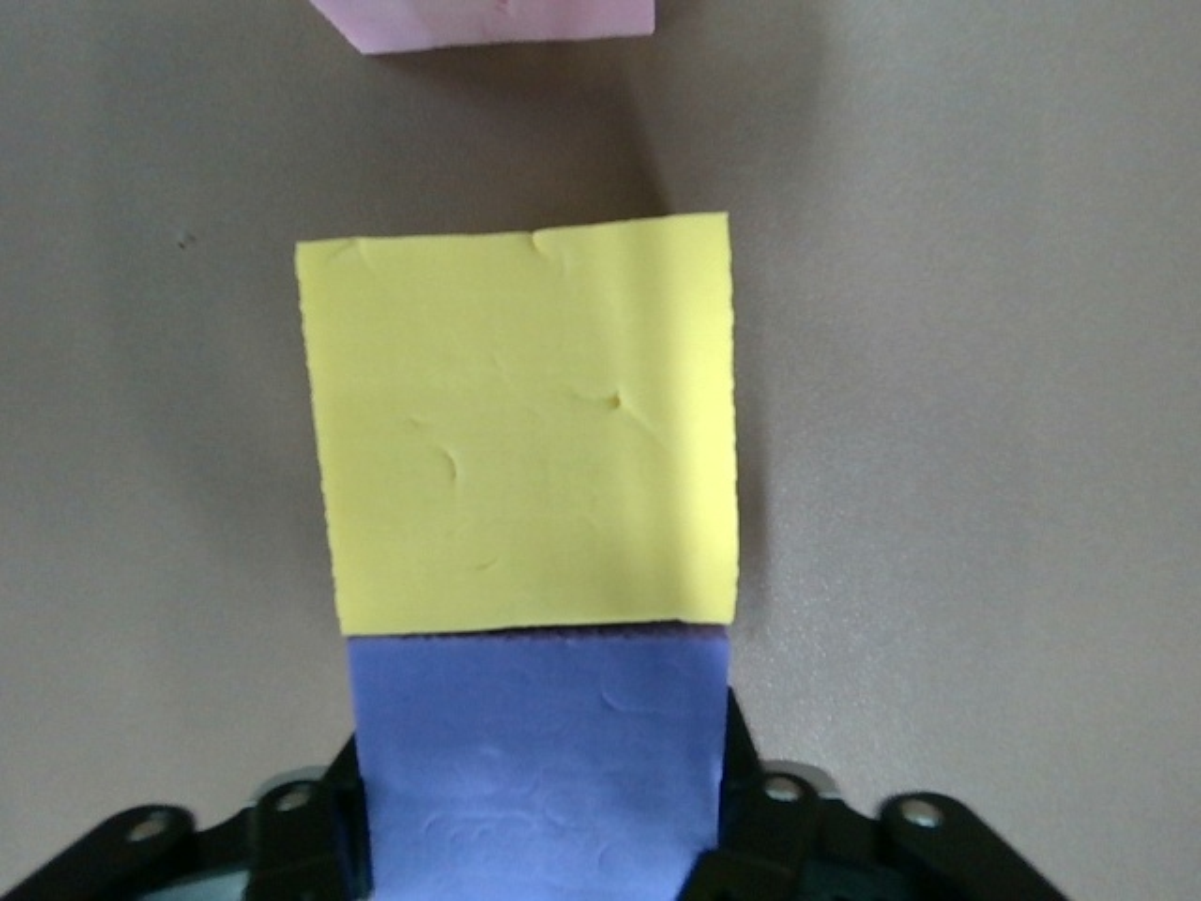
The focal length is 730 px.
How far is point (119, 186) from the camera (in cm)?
16.0
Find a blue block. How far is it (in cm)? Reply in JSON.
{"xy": [539, 764], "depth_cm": 11.0}
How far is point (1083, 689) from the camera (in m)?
0.168
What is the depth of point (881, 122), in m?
0.152
